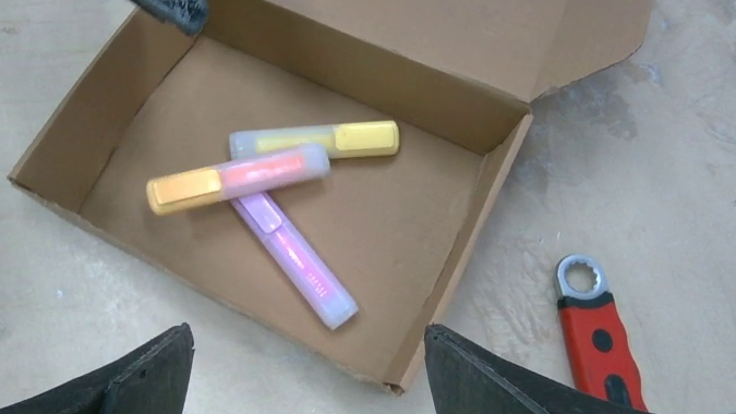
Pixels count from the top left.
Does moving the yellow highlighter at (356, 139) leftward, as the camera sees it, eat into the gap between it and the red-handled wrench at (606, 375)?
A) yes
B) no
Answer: B)
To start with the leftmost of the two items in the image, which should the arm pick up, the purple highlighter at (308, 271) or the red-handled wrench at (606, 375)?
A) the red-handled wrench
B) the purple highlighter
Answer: B)
